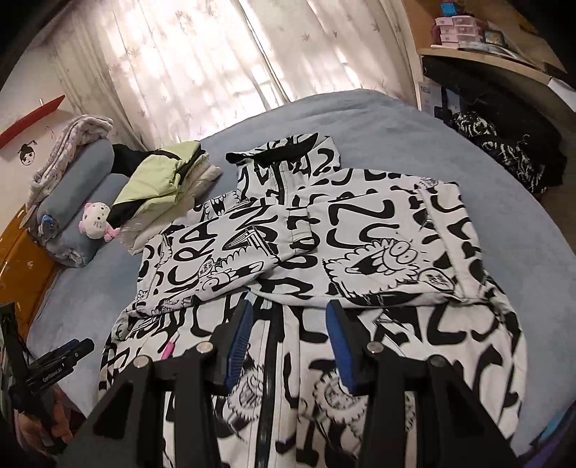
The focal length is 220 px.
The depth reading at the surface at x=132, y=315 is 13.8 in.
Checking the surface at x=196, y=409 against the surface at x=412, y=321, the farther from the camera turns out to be the surface at x=412, y=321.
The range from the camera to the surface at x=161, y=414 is 2.1 in.
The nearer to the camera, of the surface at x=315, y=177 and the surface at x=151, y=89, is the surface at x=315, y=177.
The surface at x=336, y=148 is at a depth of 20.3 in.
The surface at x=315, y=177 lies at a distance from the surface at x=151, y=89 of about 56.4 in.
